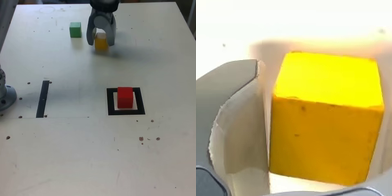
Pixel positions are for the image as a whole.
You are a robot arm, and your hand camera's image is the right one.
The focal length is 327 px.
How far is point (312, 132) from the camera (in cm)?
11.5
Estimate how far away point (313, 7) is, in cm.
13.8
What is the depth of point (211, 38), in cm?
15.6
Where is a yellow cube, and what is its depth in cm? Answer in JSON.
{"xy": [326, 117], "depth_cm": 11.1}
